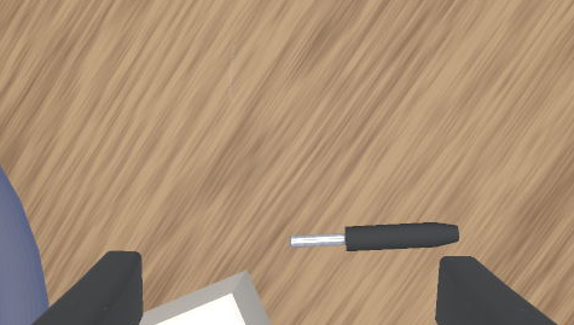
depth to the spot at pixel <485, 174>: 23 centimeters
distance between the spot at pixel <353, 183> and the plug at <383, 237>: 2 centimeters
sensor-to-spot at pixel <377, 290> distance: 23 centimeters
